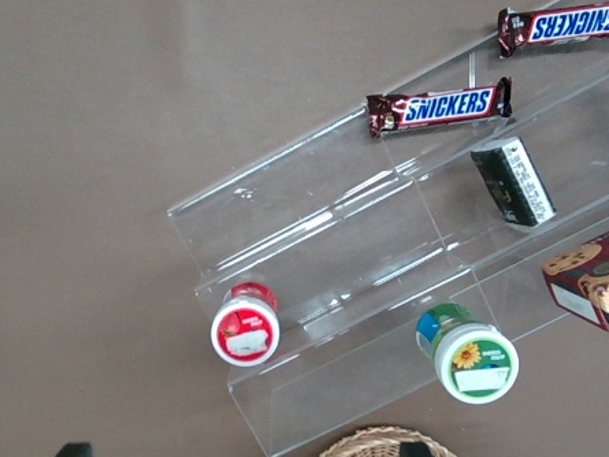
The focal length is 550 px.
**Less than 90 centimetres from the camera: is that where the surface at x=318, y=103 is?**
yes

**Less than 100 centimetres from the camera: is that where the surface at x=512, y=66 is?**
yes

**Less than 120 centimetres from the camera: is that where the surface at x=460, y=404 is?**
yes

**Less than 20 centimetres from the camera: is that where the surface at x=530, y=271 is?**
no

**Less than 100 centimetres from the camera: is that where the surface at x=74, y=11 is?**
yes

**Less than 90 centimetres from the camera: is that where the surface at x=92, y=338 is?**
yes

